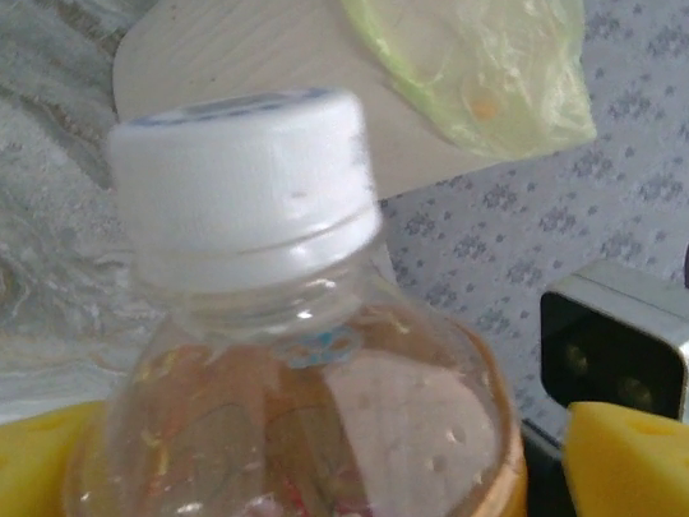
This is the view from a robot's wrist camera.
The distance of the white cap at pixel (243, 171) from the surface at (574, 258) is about 701 millimeters.
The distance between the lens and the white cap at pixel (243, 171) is 78 millimeters.
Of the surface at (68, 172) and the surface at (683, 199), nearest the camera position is the surface at (68, 172).
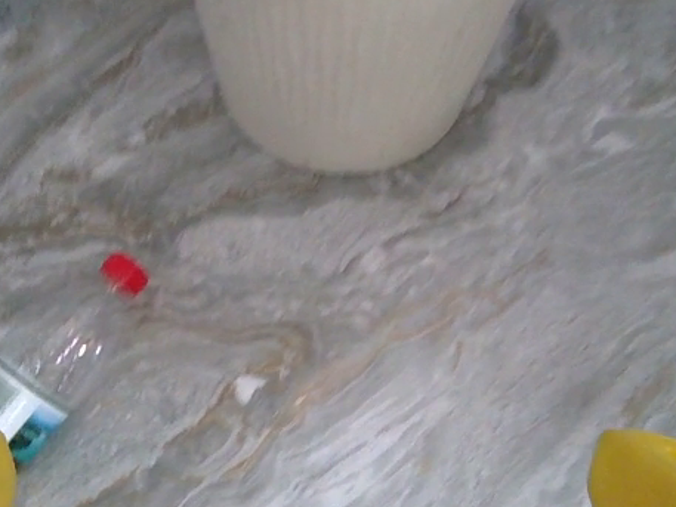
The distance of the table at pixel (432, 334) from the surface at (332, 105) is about 176 millimeters.
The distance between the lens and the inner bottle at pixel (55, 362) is 395 millimeters.
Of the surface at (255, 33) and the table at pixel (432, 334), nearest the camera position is the surface at (255, 33).
